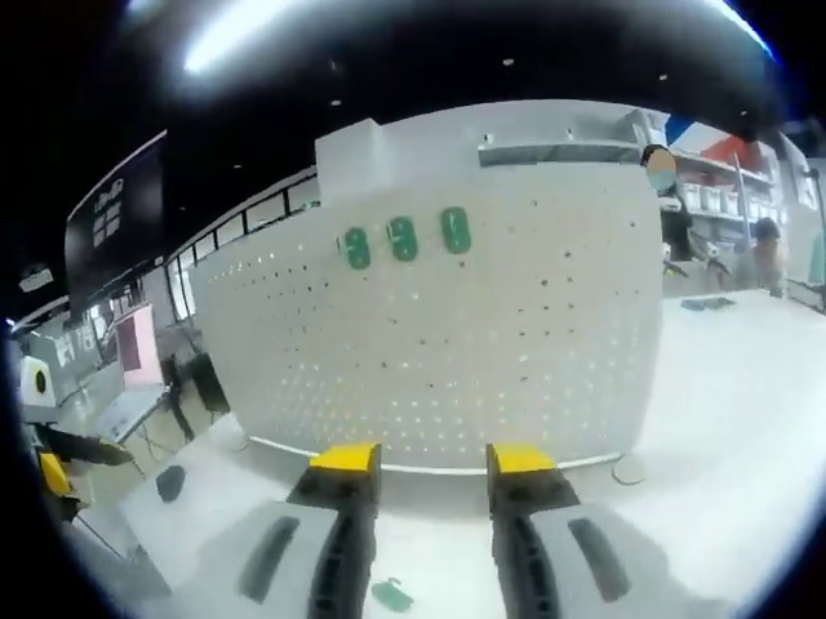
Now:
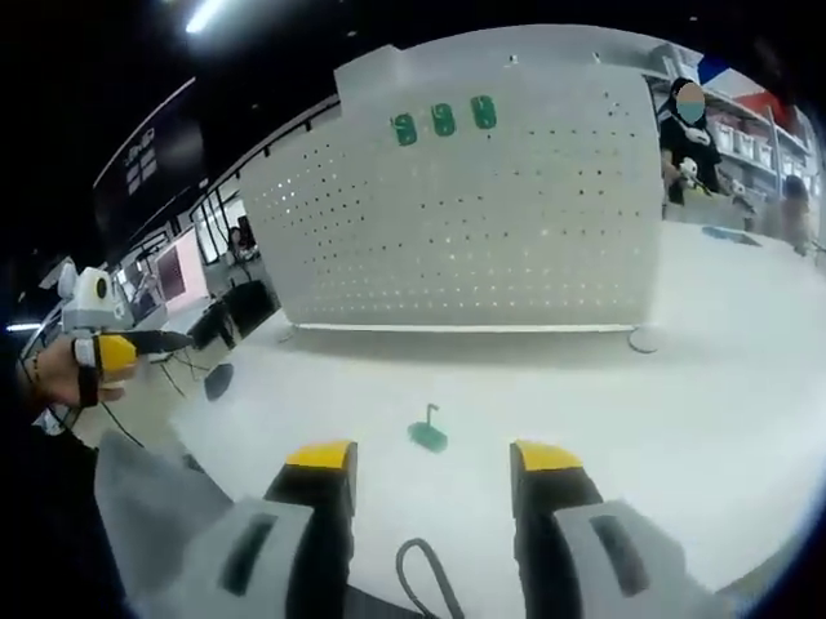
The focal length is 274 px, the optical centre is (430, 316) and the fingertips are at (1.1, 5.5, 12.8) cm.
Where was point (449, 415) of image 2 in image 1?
[416, 578]
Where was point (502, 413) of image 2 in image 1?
[474, 574]
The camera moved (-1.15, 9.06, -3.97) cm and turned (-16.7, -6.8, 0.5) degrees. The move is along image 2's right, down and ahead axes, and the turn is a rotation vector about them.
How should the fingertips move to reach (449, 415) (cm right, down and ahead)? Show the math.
In image 1: (416, 578)
Lens distortion: too large to triangulate
Depth by eye ≈ 29.8 cm
Right of the camera ≈ 2.2 cm
Down from the camera ≈ 11.4 cm
From the fingertips = (right, down, depth) − fingertips = (2.2, 11.4, 29.8) − (1.1, 5.5, 12.8) = (1.1, 5.9, 17.0) cm
Between the fingers? no
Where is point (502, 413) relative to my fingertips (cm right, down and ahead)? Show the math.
In image 1: (474, 574)
Lens distortion: too large to triangulate
Depth by eye ≈ 28.3 cm
Right of the camera ≈ 8.0 cm
Down from the camera ≈ 10.8 cm
From the fingertips = (right, down, depth) − fingertips = (8.0, 10.8, 28.3) − (1.1, 5.5, 12.8) = (6.9, 5.3, 15.5) cm
Between the fingers? no
